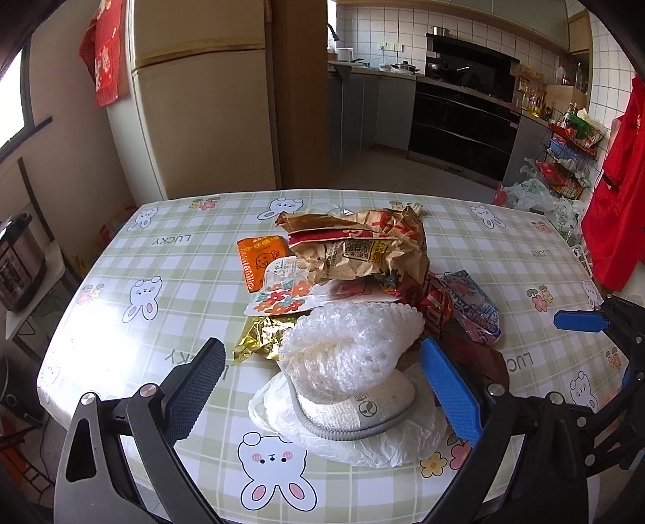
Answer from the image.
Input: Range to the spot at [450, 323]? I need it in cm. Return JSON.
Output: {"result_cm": 25.5}
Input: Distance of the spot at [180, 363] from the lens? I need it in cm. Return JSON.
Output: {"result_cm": 26.0}
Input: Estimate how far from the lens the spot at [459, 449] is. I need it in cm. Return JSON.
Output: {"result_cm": 18.3}
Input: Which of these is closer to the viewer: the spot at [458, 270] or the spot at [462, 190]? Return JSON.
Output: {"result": "spot at [458, 270]"}
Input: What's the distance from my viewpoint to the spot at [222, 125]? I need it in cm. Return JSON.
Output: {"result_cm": 63.2}
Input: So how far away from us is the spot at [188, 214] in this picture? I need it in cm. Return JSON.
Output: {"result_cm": 49.8}
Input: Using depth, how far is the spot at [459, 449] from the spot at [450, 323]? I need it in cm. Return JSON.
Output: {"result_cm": 15.1}
